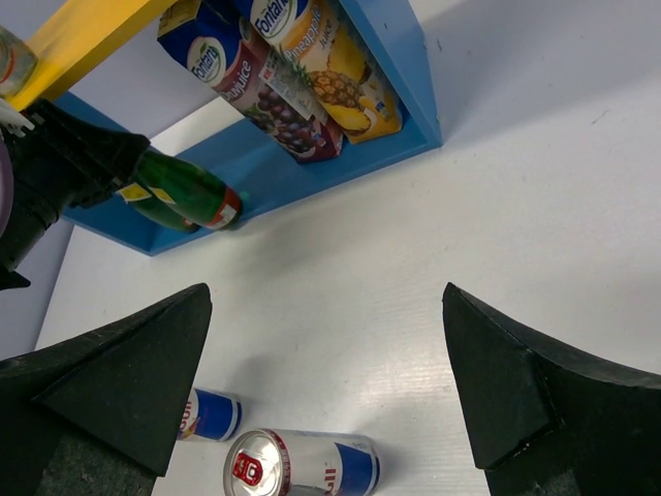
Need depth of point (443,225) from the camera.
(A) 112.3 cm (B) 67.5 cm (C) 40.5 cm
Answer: (C) 40.5 cm
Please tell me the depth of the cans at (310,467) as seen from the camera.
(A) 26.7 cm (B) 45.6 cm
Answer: (A) 26.7 cm
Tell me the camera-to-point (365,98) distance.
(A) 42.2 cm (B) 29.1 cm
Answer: (A) 42.2 cm
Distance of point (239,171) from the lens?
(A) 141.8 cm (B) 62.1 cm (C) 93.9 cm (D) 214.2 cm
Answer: (B) 62.1 cm
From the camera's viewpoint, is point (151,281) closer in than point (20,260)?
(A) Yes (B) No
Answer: (B) No
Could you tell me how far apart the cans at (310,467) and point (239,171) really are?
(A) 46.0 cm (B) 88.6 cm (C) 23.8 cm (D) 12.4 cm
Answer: (A) 46.0 cm
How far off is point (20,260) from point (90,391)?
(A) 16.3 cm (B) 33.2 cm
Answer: (B) 33.2 cm
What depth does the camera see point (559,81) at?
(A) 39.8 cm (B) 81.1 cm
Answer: (A) 39.8 cm
